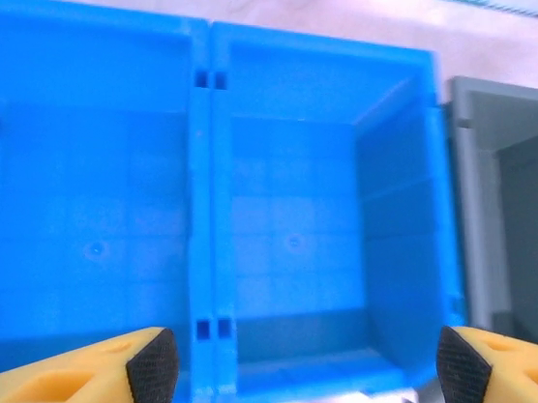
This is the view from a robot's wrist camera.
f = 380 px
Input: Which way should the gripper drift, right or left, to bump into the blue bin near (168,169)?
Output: left
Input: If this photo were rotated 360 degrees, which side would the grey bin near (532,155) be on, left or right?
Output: right
